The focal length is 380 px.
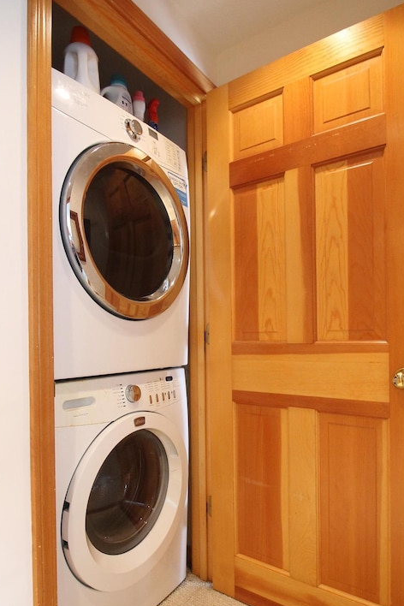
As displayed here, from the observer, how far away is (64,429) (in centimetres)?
101

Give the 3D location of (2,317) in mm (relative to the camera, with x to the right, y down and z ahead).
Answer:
(-458, 35, 861)

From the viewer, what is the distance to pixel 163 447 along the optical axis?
1.37 metres

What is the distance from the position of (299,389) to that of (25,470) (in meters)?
0.87

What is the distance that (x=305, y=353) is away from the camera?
1290 millimetres

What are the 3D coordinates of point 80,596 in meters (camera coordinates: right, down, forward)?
(-0.35, 0.84, 1.02)

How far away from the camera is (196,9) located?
1.54 metres

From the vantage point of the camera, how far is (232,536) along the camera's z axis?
1387 mm

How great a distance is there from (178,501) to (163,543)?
0.15m

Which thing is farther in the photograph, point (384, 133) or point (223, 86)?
point (223, 86)

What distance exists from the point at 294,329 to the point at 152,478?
0.75m

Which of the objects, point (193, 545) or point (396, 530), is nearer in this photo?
point (396, 530)

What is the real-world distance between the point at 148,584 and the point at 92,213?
1.27 meters

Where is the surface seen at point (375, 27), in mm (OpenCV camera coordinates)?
(522, -824, 1243)

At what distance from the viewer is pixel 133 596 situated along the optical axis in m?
1.20

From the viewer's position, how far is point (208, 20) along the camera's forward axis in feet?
5.22

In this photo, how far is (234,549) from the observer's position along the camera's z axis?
1384mm

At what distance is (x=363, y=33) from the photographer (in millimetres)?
1261

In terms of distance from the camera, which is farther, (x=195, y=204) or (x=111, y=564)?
(x=195, y=204)

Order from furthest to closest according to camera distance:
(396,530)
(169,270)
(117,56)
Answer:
(117,56) → (169,270) → (396,530)

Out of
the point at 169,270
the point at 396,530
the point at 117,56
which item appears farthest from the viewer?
the point at 117,56

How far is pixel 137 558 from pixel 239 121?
160 centimetres

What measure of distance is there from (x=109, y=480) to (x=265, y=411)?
1.94 ft
